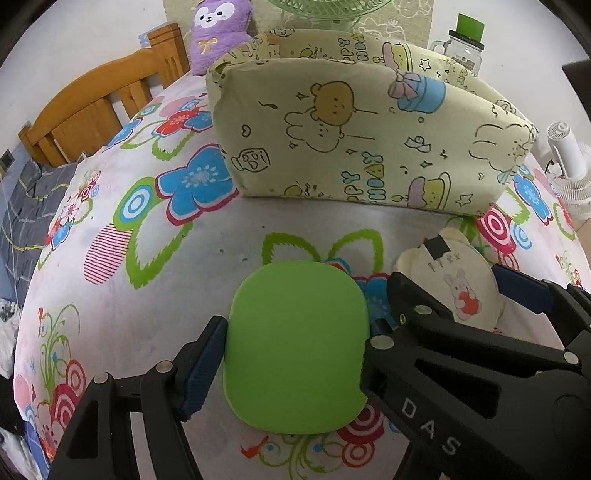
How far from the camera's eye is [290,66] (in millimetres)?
82

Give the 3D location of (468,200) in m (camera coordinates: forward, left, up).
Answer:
(0.133, -0.122, 0.030)

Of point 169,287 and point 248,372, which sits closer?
point 248,372

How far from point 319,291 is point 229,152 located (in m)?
0.094

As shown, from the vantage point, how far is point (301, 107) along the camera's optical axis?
0.099 meters

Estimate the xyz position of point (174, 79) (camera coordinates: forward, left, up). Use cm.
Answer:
(42.3, 29.3, 40.0)

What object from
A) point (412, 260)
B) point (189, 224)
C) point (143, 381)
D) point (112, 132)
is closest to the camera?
point (143, 381)

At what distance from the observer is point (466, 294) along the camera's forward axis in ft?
0.374

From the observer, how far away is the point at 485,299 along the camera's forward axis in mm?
111

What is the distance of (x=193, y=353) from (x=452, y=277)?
0.144 m

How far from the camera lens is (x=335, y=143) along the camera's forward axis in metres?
0.117

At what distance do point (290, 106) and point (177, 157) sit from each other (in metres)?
0.158

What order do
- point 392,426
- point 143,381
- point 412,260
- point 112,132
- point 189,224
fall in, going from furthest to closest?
point 112,132 > point 189,224 > point 412,260 > point 392,426 > point 143,381

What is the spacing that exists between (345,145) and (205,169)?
130mm

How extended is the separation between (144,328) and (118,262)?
0.204 ft

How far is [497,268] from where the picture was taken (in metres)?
0.119

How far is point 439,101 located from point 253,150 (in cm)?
10.1

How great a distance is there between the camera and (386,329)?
9.5 centimetres

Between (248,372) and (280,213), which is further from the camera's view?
(280,213)

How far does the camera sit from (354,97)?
9.1 cm

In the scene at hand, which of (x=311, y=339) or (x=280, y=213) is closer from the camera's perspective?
(x=311, y=339)

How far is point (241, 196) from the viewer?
170mm

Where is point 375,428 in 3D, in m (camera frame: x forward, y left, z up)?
(0.086, -0.041, -0.095)
